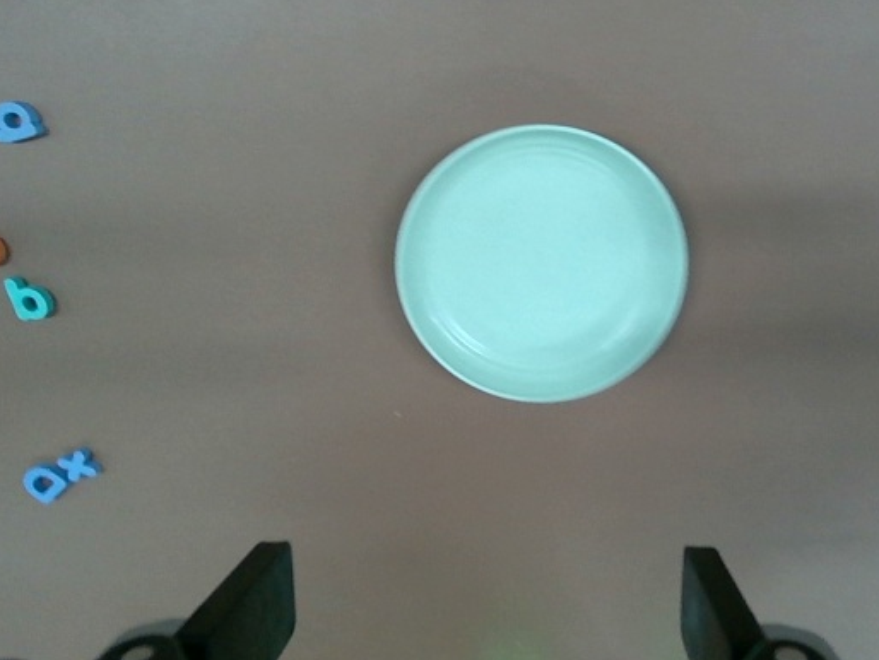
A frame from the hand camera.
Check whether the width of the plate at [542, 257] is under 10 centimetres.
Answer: No.
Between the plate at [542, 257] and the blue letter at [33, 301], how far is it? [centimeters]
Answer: 38.2
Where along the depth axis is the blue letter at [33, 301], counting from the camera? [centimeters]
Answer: 48.9
